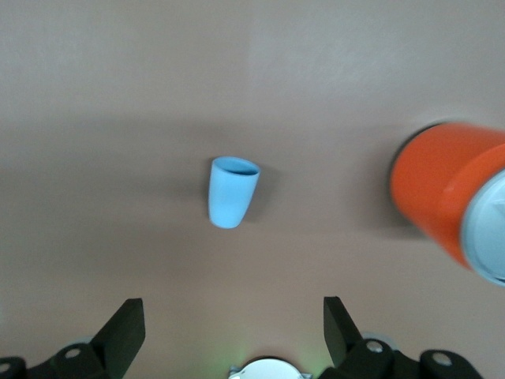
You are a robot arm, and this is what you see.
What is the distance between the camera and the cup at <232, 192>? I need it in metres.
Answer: I'd say 0.491m.
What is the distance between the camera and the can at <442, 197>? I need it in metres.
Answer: I'd say 0.374m.
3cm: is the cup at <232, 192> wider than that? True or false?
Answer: true
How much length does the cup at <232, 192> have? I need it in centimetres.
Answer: About 12.6cm.
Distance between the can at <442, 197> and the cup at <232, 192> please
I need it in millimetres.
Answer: About 292mm.
